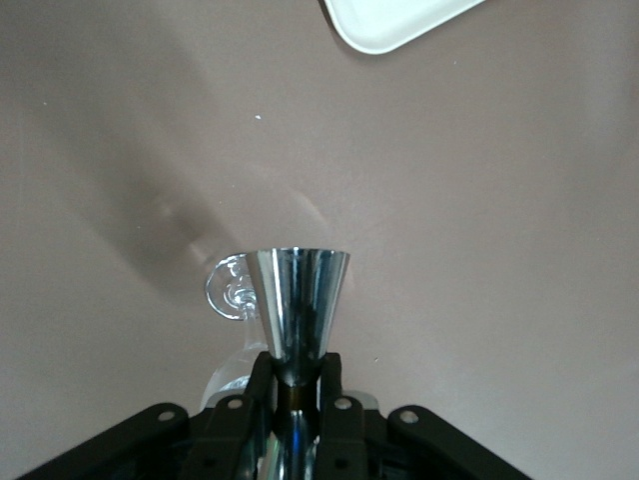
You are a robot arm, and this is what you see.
### Guess how far the spot at pixel (354, 296) is from the lens. Report lengths in cm. Format: JSON
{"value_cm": 38.8}

### camera distance: the spot at pixel (427, 350) less than the spot at pixel (450, 198)? Format: JSON
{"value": false}

### From where this photo was taken, how far away is the spot at pixel (542, 366) (cm)? Format: JSON
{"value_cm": 52.7}

### I want the depth gap: how far behind the spot at pixel (266, 354) is the spot at pixel (486, 272) (cm)? Format: JSON
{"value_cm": 25.7}

### How far is it from the spot at pixel (542, 366) over to the spot at pixel (132, 324) (cm)? Format: JSON
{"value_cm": 51.5}

### What's the z-distance of the spot at pixel (132, 324) from the camera (cm)? Format: JSON
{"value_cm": 34.0}

### Could you work out the distance between the spot at pixel (266, 354) and the spot at pixel (354, 296) (cm)? Format: JSON
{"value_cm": 23.2}

